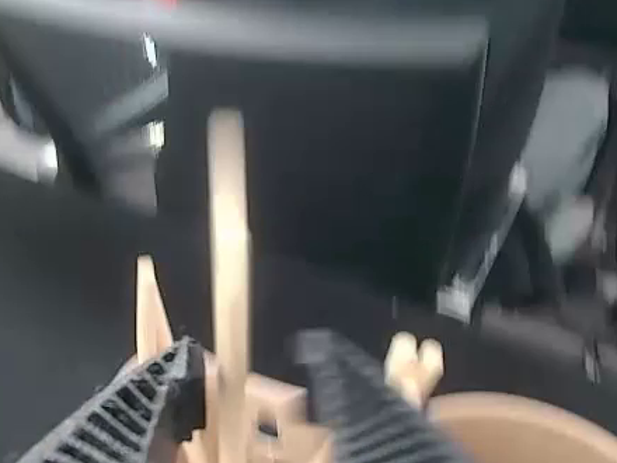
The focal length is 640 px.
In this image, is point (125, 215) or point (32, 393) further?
point (125, 215)

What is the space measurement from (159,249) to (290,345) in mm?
115

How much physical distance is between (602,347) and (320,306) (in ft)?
3.400

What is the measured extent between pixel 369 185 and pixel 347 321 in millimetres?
101

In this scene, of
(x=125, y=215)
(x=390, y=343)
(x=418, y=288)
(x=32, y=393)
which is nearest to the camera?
(x=32, y=393)

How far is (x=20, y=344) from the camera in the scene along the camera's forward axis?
35.4cm

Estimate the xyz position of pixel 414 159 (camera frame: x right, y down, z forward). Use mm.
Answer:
(67, -46, 417)

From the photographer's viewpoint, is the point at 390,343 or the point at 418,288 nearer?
the point at 390,343

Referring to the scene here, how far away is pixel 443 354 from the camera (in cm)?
37.5

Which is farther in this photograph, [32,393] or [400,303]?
[400,303]

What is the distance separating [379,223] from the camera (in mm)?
459

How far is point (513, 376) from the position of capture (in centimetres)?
36.9

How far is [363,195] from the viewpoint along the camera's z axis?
443 mm

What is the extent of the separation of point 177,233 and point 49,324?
0.345ft

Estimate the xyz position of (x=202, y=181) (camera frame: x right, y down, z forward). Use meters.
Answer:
(-0.078, -0.037, 0.467)

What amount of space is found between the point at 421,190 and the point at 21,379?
27.5 centimetres

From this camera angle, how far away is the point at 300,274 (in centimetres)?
41.0

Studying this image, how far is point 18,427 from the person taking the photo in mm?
318

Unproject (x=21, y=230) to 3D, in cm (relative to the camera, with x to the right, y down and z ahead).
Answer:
(-19.5, -0.1, 42.1)

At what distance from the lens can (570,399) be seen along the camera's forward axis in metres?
0.361

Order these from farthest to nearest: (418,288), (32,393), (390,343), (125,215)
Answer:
(418,288)
(125,215)
(390,343)
(32,393)

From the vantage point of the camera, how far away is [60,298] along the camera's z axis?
0.381 metres

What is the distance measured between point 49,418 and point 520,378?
0.259 metres
